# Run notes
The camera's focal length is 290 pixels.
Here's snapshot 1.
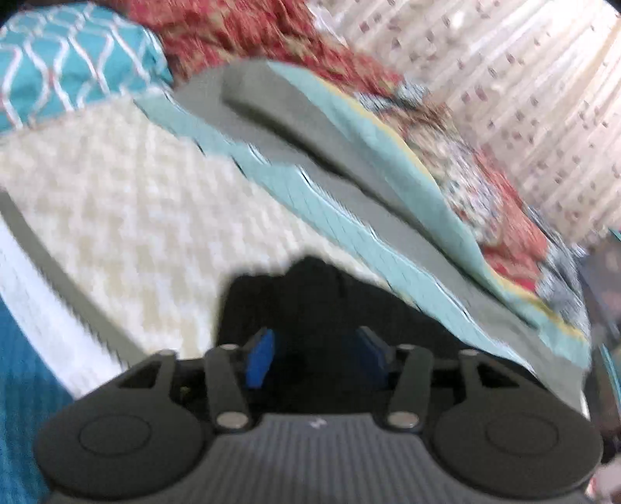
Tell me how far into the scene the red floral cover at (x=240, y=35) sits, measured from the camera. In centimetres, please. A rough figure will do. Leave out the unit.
48
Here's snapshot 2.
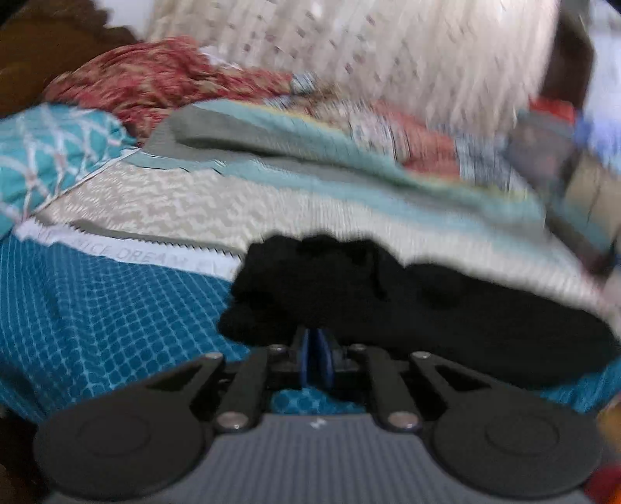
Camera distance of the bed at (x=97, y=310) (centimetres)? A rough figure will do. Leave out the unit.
20
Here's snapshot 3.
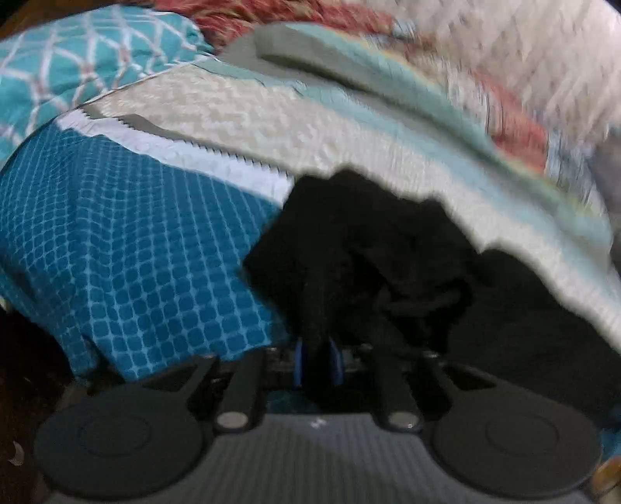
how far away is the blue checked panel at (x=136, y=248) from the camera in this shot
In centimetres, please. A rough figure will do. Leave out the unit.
17
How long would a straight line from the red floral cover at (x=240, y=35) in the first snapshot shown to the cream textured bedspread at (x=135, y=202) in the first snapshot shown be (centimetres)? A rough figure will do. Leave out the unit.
52
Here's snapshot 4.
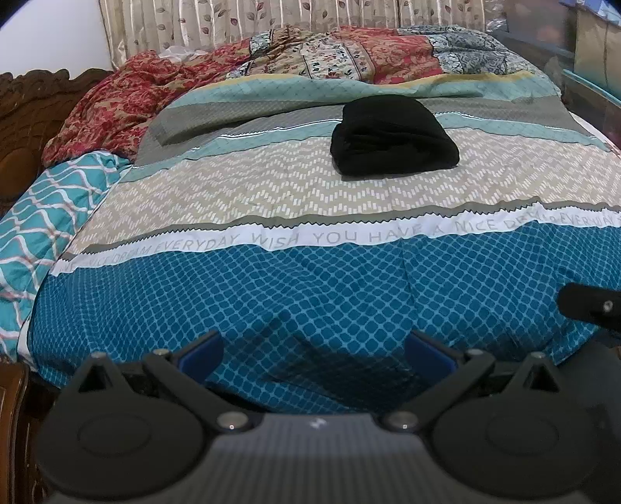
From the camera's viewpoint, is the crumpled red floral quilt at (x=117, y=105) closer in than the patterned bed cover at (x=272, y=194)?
no
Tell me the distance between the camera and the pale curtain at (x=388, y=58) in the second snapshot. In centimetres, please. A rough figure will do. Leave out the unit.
110
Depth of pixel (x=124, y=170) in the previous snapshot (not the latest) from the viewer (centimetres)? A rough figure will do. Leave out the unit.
21
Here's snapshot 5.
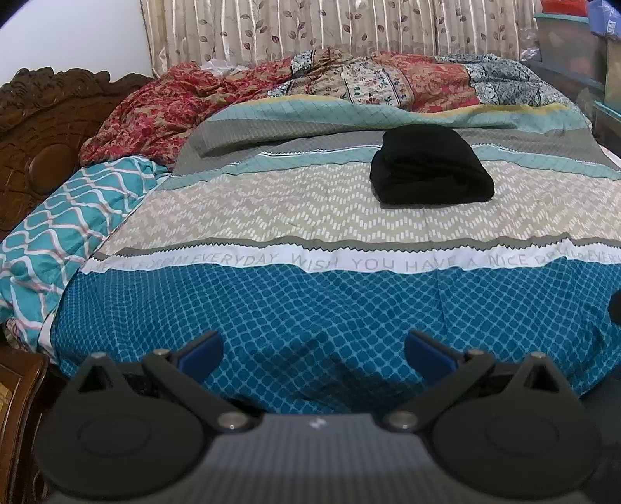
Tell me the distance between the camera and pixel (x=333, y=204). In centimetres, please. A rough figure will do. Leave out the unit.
46
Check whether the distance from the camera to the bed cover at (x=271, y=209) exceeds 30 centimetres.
yes
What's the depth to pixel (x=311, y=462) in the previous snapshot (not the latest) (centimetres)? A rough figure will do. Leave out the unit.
5
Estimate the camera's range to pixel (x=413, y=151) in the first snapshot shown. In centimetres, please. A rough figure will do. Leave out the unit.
51
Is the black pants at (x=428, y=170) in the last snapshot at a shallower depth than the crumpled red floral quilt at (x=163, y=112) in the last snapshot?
yes
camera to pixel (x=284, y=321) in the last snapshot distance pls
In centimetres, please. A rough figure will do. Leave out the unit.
28
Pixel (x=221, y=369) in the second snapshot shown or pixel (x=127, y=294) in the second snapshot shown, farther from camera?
pixel (x=127, y=294) in the second snapshot shown
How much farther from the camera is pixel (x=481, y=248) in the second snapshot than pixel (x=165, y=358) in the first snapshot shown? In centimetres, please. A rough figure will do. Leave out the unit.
46
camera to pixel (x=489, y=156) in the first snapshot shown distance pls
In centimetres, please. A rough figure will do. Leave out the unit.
100
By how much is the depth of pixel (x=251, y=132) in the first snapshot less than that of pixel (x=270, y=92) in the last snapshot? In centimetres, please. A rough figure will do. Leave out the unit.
35
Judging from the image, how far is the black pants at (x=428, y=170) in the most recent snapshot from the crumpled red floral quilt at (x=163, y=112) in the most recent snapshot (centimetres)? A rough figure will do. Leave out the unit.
85
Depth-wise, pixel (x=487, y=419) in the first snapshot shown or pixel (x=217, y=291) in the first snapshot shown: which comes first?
pixel (x=487, y=419) in the first snapshot shown
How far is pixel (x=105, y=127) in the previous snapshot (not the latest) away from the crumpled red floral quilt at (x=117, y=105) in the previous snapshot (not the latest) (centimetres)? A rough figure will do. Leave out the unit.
11
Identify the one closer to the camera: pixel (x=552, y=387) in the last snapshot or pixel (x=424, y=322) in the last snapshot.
pixel (x=552, y=387) in the last snapshot
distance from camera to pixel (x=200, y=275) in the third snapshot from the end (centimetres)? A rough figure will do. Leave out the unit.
17
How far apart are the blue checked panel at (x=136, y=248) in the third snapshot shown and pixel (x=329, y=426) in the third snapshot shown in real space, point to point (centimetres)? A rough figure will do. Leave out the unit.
18
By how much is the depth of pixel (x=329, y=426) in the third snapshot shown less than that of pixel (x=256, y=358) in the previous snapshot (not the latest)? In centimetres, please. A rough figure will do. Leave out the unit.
19
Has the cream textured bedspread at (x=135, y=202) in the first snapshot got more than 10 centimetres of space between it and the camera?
yes
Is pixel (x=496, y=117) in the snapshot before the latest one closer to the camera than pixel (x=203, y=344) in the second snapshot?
no
